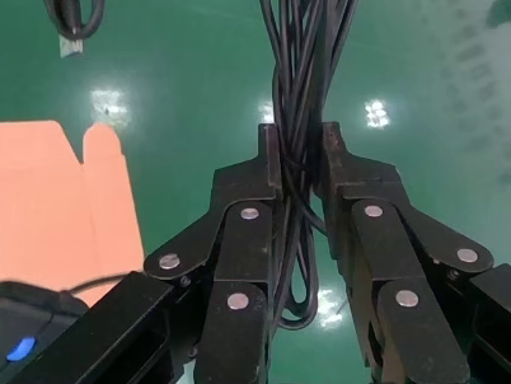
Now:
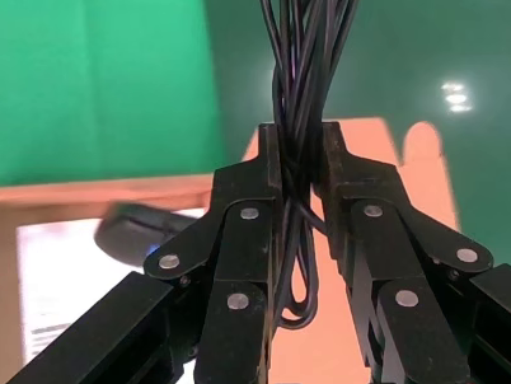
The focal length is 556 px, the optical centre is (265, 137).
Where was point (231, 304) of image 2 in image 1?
on the gripper
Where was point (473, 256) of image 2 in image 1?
on the gripper
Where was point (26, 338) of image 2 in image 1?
out of view
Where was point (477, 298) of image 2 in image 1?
on the gripper
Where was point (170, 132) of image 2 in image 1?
out of view
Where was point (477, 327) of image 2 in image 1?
on the gripper
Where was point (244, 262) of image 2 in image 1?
on the gripper
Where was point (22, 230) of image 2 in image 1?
out of view
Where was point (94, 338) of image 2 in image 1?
on the gripper
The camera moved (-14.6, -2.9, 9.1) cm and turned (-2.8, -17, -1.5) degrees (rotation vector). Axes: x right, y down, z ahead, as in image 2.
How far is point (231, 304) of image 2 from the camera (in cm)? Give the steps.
In image 1: it moves with the camera, so can't triangulate
Estimated depth ≈ 8.8 cm
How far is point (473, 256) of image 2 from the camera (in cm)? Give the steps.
In image 1: it moves with the camera, so can't triangulate
Estimated depth ≈ 10.2 cm
